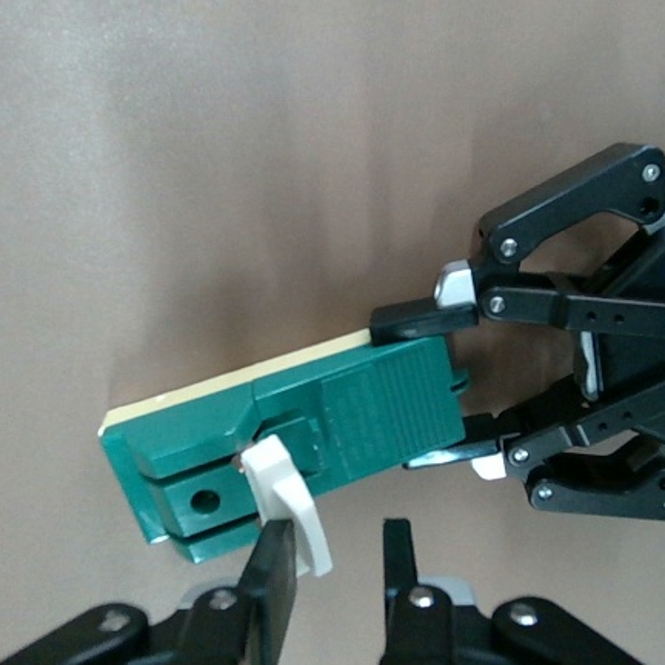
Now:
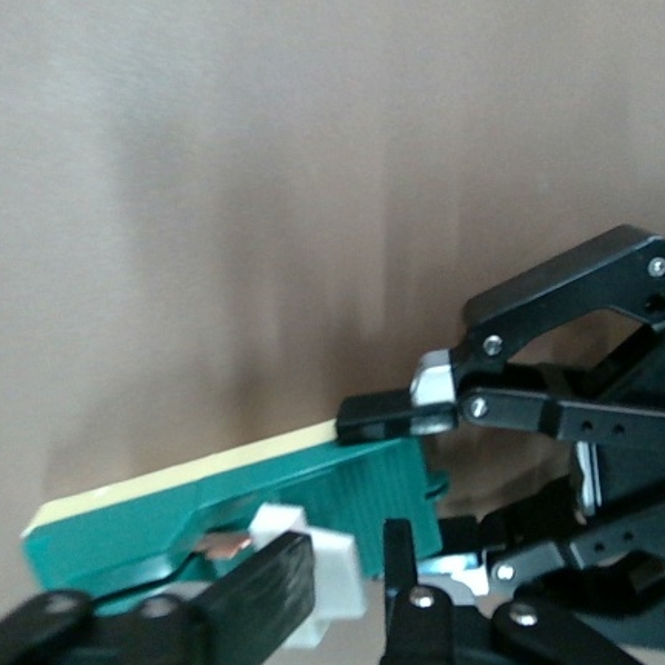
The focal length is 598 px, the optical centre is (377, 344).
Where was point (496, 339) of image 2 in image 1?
[511, 242]
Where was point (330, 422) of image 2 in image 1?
[363, 330]
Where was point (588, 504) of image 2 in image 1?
[592, 390]
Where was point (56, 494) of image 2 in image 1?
[121, 400]
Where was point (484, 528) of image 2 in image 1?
[500, 422]
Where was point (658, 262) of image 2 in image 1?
[650, 168]
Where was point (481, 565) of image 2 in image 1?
[498, 451]
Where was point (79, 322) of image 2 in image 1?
[138, 242]
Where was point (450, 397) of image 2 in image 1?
[470, 298]
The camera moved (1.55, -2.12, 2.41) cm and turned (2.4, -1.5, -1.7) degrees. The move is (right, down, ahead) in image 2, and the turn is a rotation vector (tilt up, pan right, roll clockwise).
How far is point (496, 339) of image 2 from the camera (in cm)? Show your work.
Same point in image 1: (511, 242)
Lens distortion: small
Corrected for the turn = (511, 242) rotated by (-2.4, 1.5, 1.7) degrees = (529, 271)
Disparity in y = 271 − 339 = -68 px
Pixels from centre = 271 − 344 = -73 px
Depth = (focal length × move down − pixels from centre × move ahead) ÷ disparity = (598 × (-2.12) − (-73) × 2.41) ÷ (-68) = (-1267.76 − (-175.93)) ÷ (-68) = -1091.83 ÷ (-68) = 16.1 cm
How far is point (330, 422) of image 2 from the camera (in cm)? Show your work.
Same point in image 1: (363, 330)
Lens distortion: small
Corrected for the turn = (363, 330) rotated by (-2.4, 1.5, 1.7) degrees = (379, 355)
Disparity in y = 355 − 422 = -67 px
Pixels from centre = 355 − 344 = 11 px
Depth = (focal length × move down − pixels from centre × move ahead) ÷ disparity = (598 × (-2.12) − 11 × 2.41) ÷ (-67) = (-1267.76 − 26.51) ÷ (-67) = -1294.27 ÷ (-67) = 19.3 cm
